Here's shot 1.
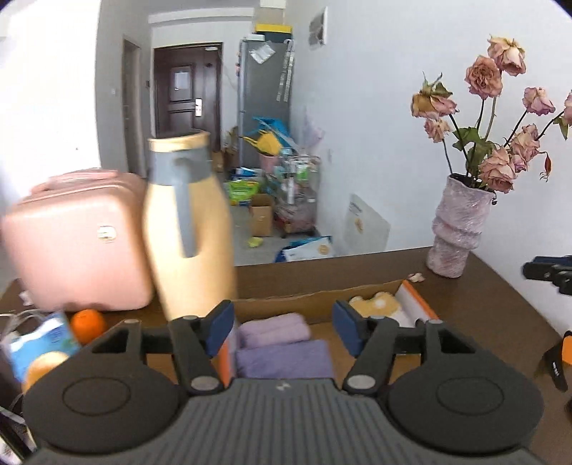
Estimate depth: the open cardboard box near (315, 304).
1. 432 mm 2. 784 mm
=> 1
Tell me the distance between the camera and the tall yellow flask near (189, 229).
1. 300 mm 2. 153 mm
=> 1
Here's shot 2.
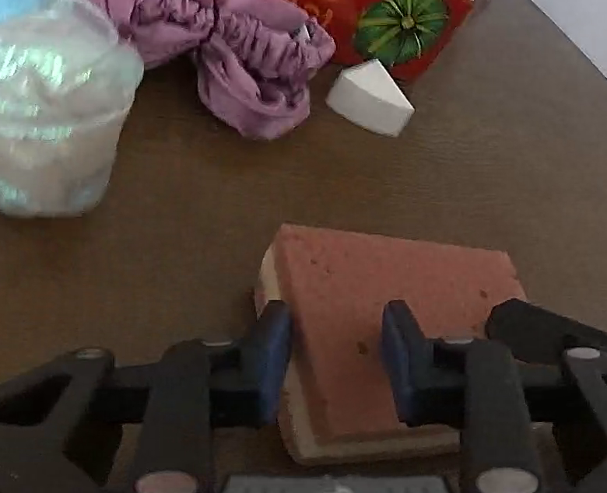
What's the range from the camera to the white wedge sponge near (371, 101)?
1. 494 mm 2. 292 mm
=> 2
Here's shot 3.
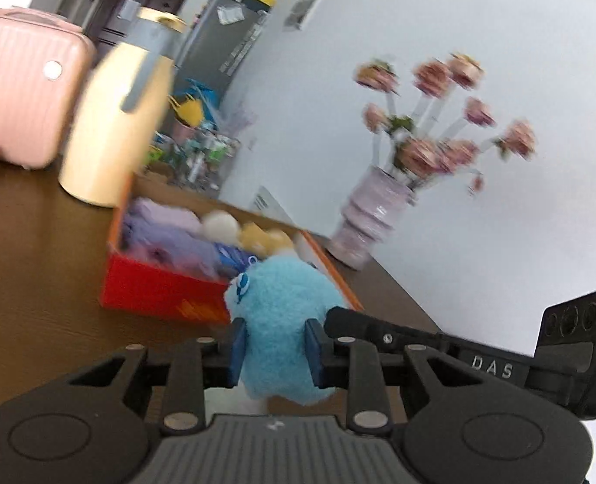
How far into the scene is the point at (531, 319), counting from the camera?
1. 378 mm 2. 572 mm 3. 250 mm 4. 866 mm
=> 2
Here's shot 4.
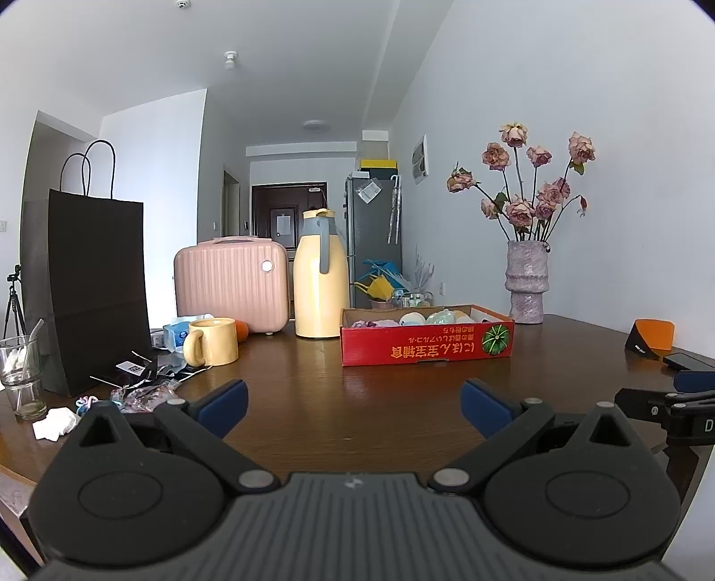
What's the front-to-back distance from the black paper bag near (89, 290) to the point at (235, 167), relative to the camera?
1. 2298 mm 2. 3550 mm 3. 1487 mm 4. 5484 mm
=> 2
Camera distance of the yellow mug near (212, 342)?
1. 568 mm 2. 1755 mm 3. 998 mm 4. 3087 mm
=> 1
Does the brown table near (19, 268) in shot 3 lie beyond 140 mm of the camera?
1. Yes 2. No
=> 1
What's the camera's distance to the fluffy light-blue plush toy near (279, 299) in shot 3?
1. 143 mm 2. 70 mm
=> 1
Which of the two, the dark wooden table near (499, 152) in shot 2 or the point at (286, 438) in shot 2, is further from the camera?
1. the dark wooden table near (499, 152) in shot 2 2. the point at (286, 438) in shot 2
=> 1
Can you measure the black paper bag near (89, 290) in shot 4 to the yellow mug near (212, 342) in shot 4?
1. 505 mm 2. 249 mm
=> 2
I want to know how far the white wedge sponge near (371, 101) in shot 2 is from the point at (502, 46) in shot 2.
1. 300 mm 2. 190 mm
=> 1
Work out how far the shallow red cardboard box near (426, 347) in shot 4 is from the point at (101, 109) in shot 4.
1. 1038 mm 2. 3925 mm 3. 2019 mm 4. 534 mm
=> 2
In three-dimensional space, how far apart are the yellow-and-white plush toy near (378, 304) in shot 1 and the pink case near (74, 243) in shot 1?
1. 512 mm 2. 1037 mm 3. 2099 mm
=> 1
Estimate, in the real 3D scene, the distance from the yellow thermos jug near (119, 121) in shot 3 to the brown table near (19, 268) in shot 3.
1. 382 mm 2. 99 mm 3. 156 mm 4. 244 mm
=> 4
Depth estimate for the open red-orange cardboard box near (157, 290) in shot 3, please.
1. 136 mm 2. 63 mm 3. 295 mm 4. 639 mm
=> 3
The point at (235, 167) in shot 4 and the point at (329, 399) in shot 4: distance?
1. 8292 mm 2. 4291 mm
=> 2
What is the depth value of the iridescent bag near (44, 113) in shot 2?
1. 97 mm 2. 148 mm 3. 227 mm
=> 2
